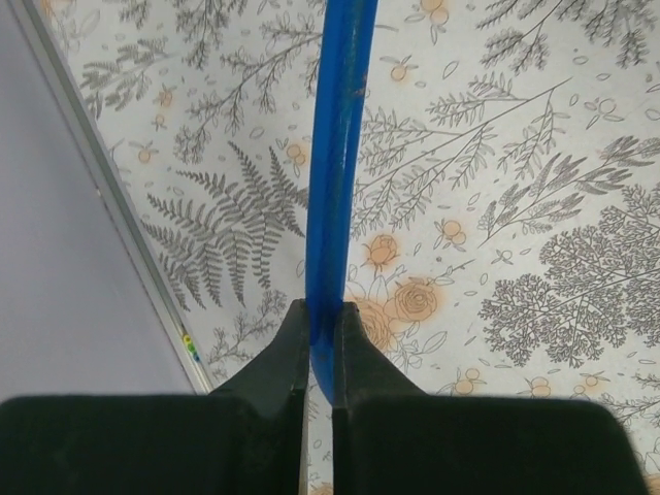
Q1. For my depth test, please say which of the point at 583,39 and the point at 538,339 is the farther object. Use a full sentence.
A1. Of the point at 583,39 and the point at 538,339, the more distant from the viewpoint is the point at 538,339.

Q2. the point at 364,323 vs the point at 463,63, which is further away
Use a full sentence.
A2. As for the point at 364,323 and the point at 463,63, the farther away is the point at 364,323.

Q3. Distance from camera to the point at 301,93: does it exceed 15 cm? Write 1 for yes and 0 for no.
A3. 1

Q4. Does the gap between the lens and the point at 514,31 exceed 9.9 cm? Write 1 for yes and 0 for no.
A4. 1

Q5. How far into the scene is the point at 457,365, counting from the camera? Use a full sentence.
A5. The camera sees the point at 457,365 at a depth of 28.9 cm.

Q6. What distance separates the point at 364,323 from the point at 583,39? Use a full sentence.
A6. As the crow flies, the point at 364,323 to the point at 583,39 is 20.7 cm.

